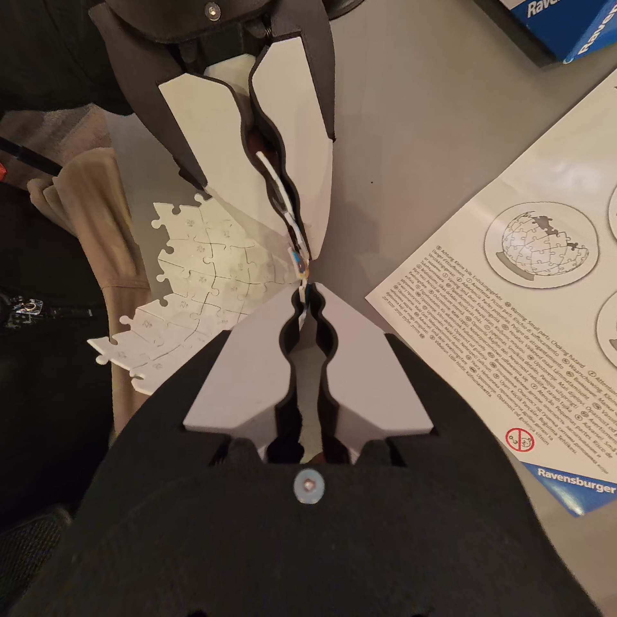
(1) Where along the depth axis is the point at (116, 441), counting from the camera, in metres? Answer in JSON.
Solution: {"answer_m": 0.061}
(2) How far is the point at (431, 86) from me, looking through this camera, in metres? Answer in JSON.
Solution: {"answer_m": 0.174}
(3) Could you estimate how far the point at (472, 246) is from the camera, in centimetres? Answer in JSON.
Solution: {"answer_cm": 15.3}
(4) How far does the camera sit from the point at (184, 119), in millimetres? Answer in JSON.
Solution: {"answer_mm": 109}
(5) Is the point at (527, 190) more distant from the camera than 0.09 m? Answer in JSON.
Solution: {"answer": true}
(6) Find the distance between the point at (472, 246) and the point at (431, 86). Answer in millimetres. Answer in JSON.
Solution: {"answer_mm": 115}
